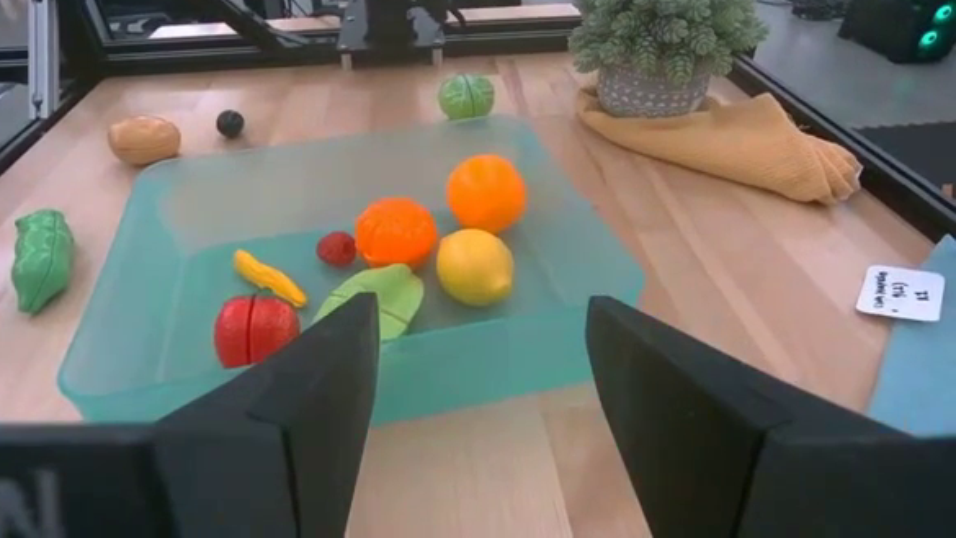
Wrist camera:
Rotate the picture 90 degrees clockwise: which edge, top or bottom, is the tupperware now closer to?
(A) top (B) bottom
A
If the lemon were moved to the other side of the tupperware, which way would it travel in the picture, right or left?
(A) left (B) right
A
